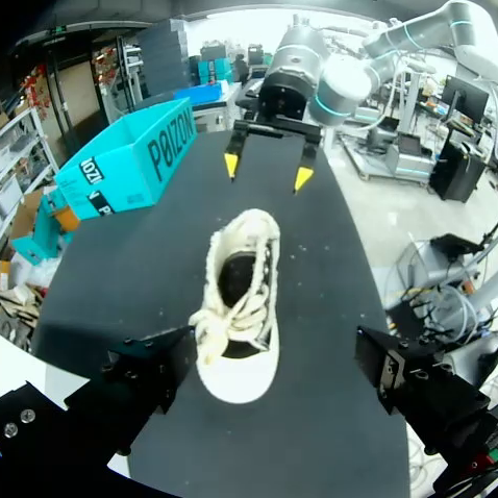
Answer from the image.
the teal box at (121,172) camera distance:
34 cm.
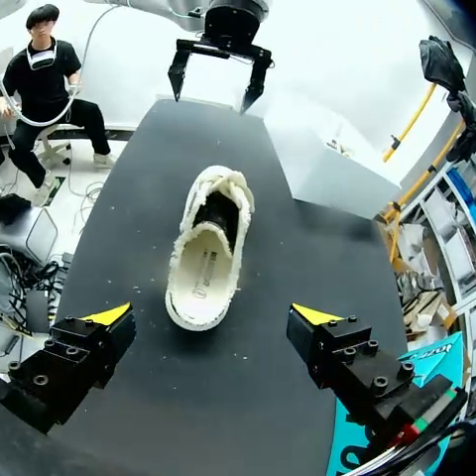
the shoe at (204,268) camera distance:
26 cm.
